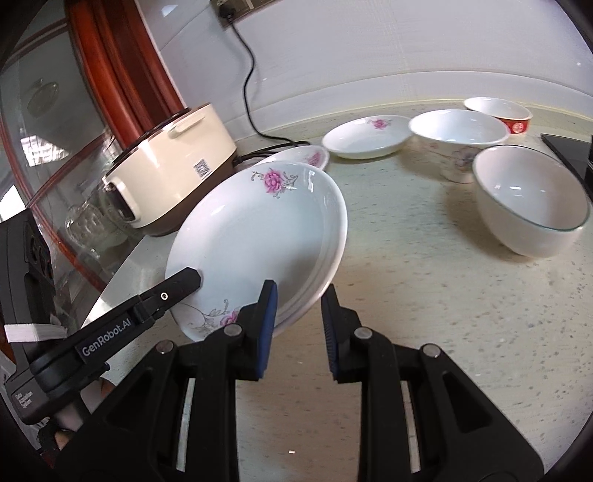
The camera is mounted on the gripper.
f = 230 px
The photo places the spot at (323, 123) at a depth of 40.7 cm.
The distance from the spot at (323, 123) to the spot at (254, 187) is 30.2 cm.
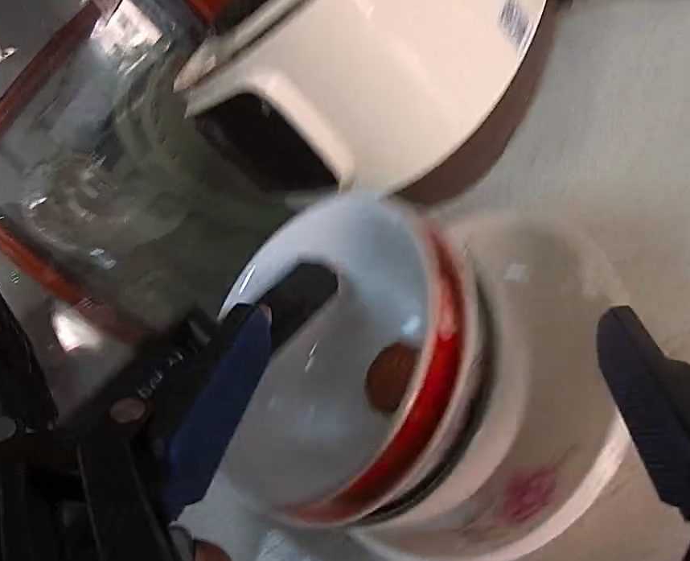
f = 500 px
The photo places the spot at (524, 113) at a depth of 28.0 cm.
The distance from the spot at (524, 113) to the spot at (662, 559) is 26.0 cm.
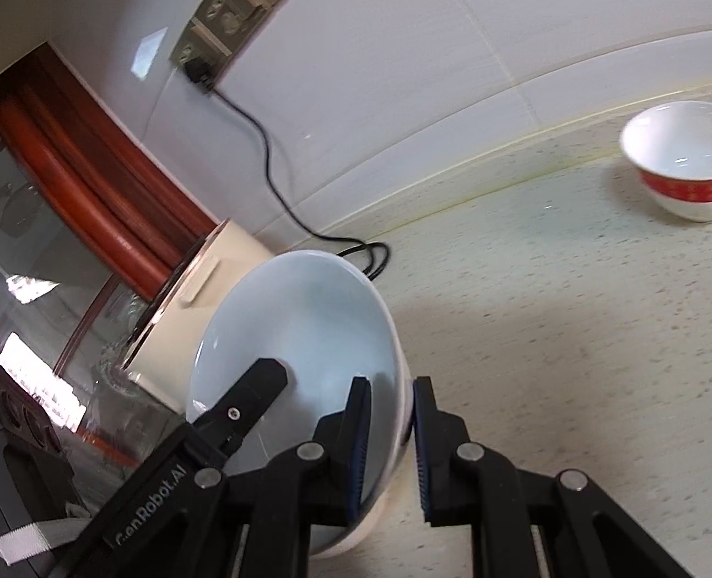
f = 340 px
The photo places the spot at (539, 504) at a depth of 5.5 cm.
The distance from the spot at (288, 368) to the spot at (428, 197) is 28.2 cm.
